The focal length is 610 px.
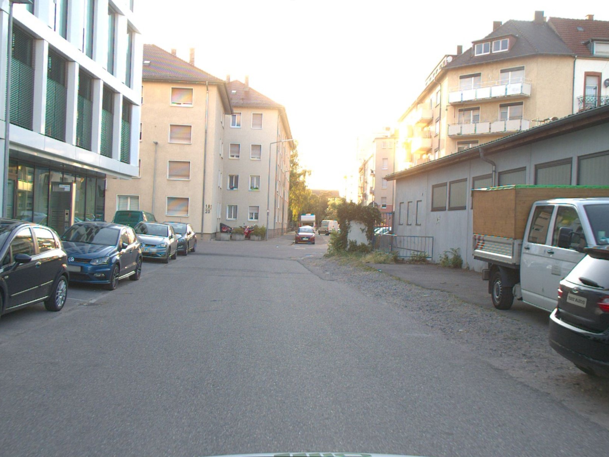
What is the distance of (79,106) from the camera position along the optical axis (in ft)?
77.3

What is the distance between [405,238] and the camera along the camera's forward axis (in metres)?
29.3

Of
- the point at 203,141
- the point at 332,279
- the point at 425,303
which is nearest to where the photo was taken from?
the point at 425,303

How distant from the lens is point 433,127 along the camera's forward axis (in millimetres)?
62100

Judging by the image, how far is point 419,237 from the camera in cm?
2707

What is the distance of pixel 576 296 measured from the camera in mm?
6191

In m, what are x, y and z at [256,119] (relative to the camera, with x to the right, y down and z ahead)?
(-5.15, -11.11, 65.52)

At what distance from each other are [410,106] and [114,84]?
2024 inches

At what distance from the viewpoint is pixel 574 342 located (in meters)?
6.00

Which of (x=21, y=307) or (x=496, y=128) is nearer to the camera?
(x=21, y=307)

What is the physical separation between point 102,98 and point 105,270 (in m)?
13.5

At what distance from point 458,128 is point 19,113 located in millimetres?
42061

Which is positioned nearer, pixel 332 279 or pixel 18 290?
pixel 18 290

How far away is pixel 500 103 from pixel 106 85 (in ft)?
121

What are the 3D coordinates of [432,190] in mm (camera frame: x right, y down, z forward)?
(5292, -1467, 25448)

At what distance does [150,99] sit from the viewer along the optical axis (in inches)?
1899

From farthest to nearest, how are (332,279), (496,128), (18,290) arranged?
(496,128)
(332,279)
(18,290)

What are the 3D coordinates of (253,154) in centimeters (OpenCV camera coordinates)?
(-542, -753, 6558)

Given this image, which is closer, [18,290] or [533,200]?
[18,290]

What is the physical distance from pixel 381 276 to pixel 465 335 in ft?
32.1

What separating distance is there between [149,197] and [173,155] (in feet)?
12.3

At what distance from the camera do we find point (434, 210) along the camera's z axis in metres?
25.0

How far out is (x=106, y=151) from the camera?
26684 millimetres
